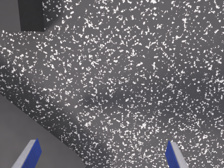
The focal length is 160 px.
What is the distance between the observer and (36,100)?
183 mm

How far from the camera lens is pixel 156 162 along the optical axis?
20.1 centimetres

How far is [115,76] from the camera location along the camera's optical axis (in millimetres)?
171

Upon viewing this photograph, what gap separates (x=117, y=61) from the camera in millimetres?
167

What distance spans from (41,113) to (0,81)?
2.18 inches

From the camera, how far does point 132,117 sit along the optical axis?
0.604 ft

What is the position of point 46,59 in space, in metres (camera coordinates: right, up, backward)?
(-0.067, 0.025, -0.169)

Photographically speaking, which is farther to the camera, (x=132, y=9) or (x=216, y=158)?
(x=216, y=158)

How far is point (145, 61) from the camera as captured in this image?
0.166 metres

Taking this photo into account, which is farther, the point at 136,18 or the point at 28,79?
the point at 28,79

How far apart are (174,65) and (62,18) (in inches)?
4.67

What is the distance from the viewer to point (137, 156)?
199mm

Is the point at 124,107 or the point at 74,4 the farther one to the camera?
the point at 124,107

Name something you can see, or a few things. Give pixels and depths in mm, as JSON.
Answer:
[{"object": "cube", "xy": [22, 15], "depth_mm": 122}]

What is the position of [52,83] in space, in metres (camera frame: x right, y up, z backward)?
(-0.064, 0.001, -0.176)

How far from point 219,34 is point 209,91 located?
57 millimetres

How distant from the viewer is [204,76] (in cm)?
16.7
